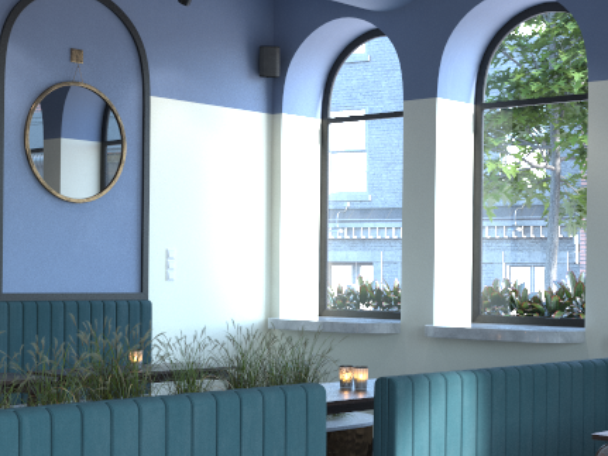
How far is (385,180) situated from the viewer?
403 inches

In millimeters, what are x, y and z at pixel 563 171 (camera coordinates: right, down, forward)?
(1899, -414, 9067)

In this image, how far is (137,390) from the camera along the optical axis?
6.73 meters

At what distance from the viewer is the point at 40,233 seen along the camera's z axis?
8831 millimetres

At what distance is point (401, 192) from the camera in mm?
10129

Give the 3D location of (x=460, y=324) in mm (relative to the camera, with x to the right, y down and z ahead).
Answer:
(1173, 718, 9290)

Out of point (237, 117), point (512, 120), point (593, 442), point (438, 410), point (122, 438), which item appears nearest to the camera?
point (122, 438)

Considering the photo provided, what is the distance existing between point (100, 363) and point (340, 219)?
4.05 m

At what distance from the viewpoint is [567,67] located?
29.8 ft

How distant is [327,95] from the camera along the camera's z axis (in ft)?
35.1

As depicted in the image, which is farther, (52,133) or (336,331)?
(336,331)

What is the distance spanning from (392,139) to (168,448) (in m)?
6.40

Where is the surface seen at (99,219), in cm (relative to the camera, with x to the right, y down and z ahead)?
(-147, -6, 919)

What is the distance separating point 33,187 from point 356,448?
3.01 m

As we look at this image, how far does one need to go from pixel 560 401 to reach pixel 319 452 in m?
1.67

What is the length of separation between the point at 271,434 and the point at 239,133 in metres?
5.97

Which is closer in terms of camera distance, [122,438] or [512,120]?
[122,438]

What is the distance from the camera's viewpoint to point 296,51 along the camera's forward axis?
10.3 metres

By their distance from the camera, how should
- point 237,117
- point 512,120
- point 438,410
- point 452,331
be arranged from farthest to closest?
point 237,117
point 512,120
point 452,331
point 438,410

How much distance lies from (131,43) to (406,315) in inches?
113

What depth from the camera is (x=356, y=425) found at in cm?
738

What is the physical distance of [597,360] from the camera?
6.11m
